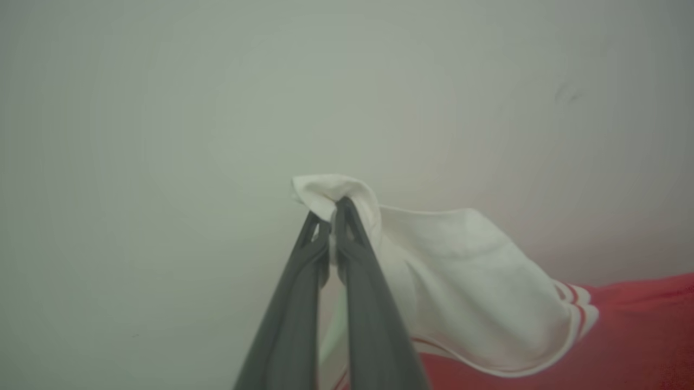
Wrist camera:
In camera coordinates, the spot at pixel (217, 285) has a depth of 23 cm.
Between the spot at pixel (426, 139) and the spot at pixel (90, 321), the greater distance from the camera belongs to the spot at pixel (90, 321).
The 3D distance between the spot at pixel (538, 143) and the spot at pixel (630, 141) comes to 7 cm.
In this image, the depth of the spot at pixel (537, 28) is roughly 16 cm.
The z-distance from the camera to the spot at pixel (594, 161) is 19 cm.
The distance from the camera to the spot at pixel (538, 143) comes out to 18 cm.
Along the camera's viewing axis, the spot at pixel (630, 141) is 18 cm out.
